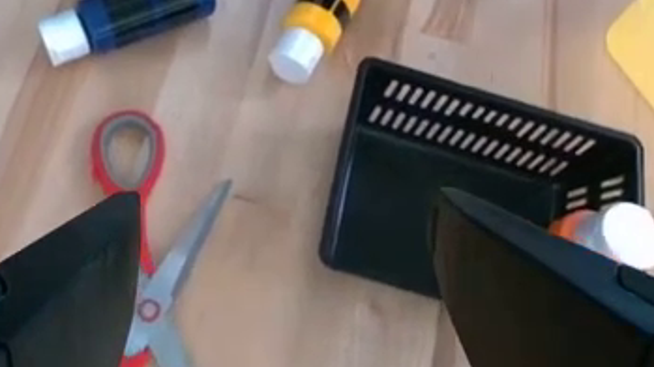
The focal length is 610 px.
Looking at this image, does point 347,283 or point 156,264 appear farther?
point 347,283

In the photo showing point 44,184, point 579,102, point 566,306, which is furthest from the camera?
point 579,102

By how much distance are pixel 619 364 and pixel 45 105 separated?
31.2cm

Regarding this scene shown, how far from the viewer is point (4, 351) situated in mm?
56

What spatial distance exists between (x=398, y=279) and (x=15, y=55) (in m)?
0.240

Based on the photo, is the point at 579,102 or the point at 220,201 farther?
the point at 579,102

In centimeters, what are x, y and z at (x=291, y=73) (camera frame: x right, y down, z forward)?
(-2.1, -6.3, 34.6)

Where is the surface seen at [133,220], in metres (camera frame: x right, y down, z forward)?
(-0.031, 0.006, 0.095)

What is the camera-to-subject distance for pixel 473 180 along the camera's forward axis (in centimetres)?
36.8

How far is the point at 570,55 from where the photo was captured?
0.418 m

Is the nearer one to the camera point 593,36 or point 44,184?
point 44,184

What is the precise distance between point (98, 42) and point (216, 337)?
167 millimetres

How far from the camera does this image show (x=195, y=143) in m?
0.333

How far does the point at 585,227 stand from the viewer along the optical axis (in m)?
0.276

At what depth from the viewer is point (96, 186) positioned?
1.022ft

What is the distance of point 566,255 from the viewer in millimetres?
87

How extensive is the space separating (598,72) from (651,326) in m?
0.387

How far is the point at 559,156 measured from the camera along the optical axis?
35.8 centimetres

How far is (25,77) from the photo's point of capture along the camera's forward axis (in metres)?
0.318

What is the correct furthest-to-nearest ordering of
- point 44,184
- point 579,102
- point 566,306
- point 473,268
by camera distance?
point 579,102 → point 44,184 → point 473,268 → point 566,306

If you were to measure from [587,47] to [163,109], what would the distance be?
0.927 ft

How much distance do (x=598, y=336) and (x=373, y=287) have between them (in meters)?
0.261

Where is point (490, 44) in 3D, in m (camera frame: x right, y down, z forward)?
(0.104, -0.091, 0.405)
